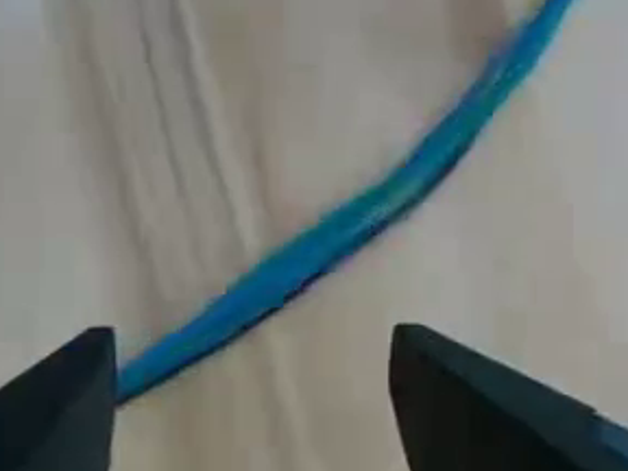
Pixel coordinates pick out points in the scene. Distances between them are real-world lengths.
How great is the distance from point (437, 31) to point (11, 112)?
0.128 metres

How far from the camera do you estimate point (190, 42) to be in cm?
20.8

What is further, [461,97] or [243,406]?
[461,97]

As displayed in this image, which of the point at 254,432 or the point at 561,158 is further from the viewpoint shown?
the point at 561,158

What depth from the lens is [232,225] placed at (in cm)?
19.8

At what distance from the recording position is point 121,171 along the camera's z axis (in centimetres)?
19.7

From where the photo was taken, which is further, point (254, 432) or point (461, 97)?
point (461, 97)

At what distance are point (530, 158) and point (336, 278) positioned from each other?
0.219 ft

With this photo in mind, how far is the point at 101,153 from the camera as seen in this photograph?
0.197m

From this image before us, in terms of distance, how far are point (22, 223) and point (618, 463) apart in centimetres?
16.5

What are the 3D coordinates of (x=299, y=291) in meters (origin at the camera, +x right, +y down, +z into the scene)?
(-0.005, 0.015, 0.197)

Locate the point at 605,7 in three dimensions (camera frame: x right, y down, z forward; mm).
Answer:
(86, -68, 227)

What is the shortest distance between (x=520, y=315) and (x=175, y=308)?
9.4 cm

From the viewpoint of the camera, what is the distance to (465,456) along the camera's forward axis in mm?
86

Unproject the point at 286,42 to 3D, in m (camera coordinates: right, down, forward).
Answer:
(-0.009, -0.057, 0.212)

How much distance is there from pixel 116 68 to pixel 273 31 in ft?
0.157

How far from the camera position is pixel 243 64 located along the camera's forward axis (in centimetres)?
20.9

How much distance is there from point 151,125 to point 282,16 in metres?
0.052

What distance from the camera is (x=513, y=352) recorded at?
201 millimetres

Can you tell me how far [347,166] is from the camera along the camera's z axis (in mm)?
206

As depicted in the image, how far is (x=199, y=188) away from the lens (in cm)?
19.9
